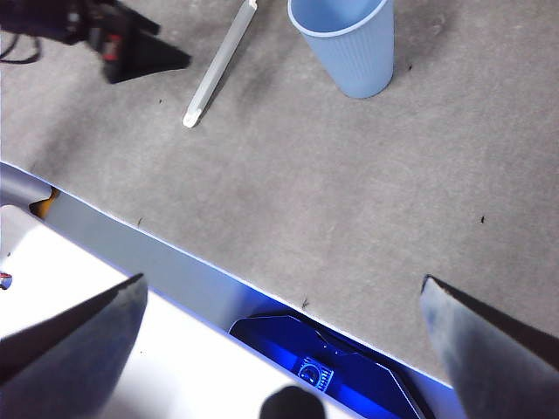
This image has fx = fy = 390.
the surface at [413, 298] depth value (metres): 0.32
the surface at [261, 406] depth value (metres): 0.33
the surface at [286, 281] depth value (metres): 0.36
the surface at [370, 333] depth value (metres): 0.32
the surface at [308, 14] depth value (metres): 0.33
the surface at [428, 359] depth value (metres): 0.30
